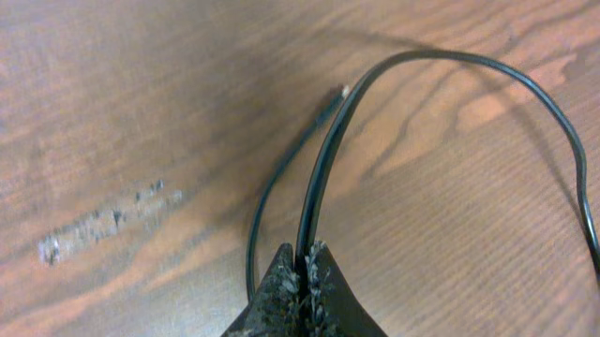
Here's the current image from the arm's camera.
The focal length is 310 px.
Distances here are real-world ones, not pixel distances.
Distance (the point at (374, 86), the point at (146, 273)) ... 18.5 cm
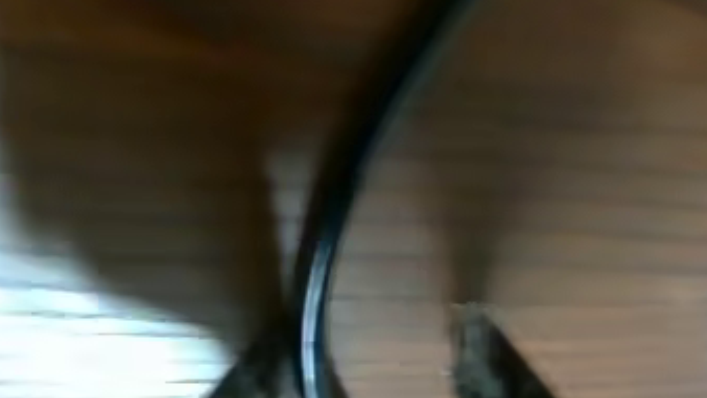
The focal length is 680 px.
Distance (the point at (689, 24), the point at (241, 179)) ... 5.9 cm
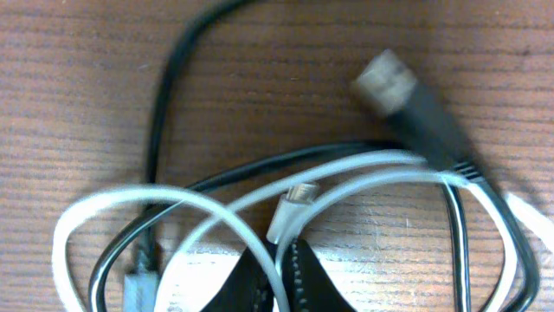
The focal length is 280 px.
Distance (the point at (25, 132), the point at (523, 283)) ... 17.6 cm
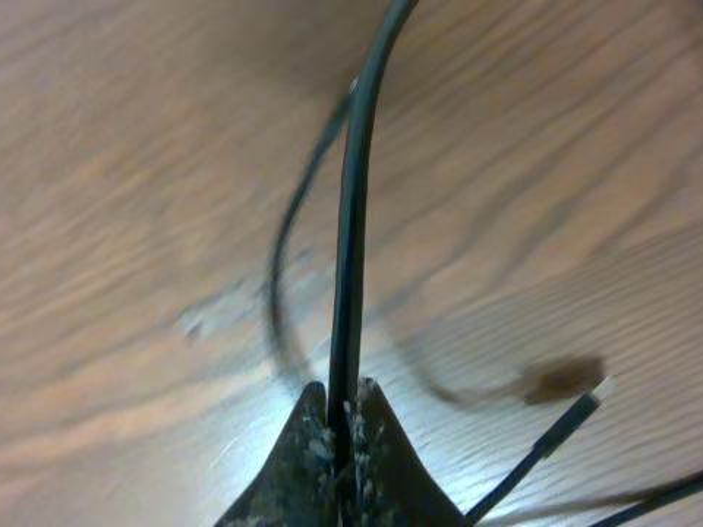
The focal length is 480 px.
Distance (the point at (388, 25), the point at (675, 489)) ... 24.4 cm
